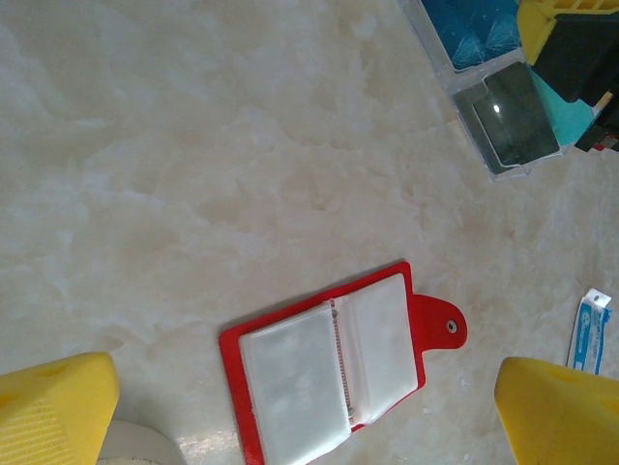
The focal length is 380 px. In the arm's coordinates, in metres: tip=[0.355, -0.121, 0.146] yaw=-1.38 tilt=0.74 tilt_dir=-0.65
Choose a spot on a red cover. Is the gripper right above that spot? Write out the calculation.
Red cover: at (430, 314)
Going straight down, the gripper lands at: (165, 301)
Offset right in the picture ≈ 0.194 m
Offset up in the picture ≈ -0.024 m
Picture right, in the arm's axes = (cos(yaw), sin(yaw)) = (cos(-1.38), sin(-1.38)) = (0.190, -0.982)
Picture up, in the arm's axes = (-sin(yaw), cos(yaw)) = (0.982, 0.190)
Move = offset right × picture right + offset up × picture up = 0.194 × (0.190, -0.982) + (-0.024) × (0.982, 0.190) = (0.013, -0.195) m
Goal = tip + move = (0.355, -0.121) + (0.013, -0.195) = (0.368, -0.316) m
Length of the move = √(0.013² + (-0.195)²) = 0.195 m
Lined up (within 0.02 m)? 0.195 ≥ 0.02, so no
